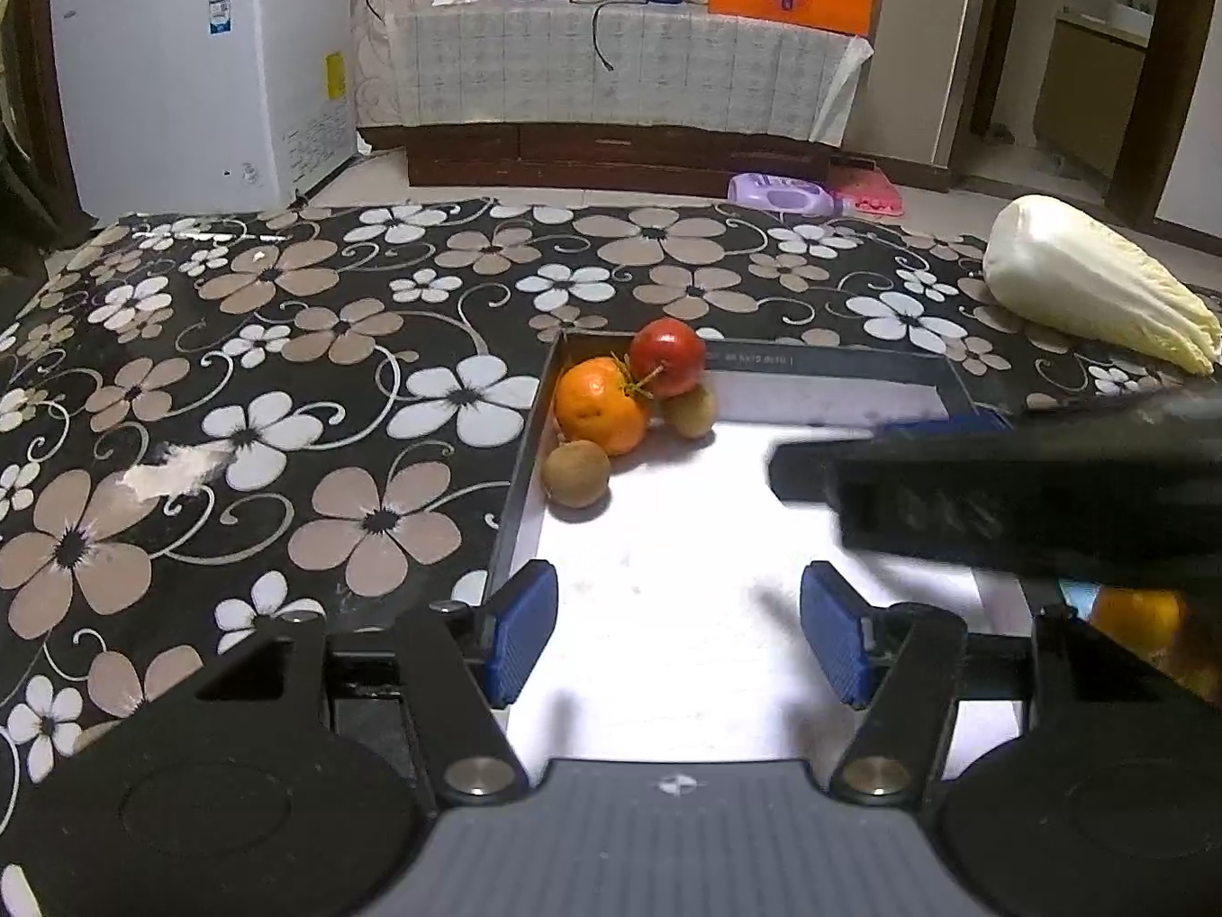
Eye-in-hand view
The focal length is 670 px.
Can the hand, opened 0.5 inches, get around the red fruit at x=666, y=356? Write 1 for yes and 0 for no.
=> 0
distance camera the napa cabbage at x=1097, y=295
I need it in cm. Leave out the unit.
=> 37.6
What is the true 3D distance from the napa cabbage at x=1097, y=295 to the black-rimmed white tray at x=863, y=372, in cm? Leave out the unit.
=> 22.1
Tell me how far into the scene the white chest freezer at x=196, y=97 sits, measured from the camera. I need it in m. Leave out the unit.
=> 1.244
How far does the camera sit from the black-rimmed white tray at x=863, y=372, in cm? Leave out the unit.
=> 28.9
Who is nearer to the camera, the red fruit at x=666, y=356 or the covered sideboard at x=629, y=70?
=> red fruit
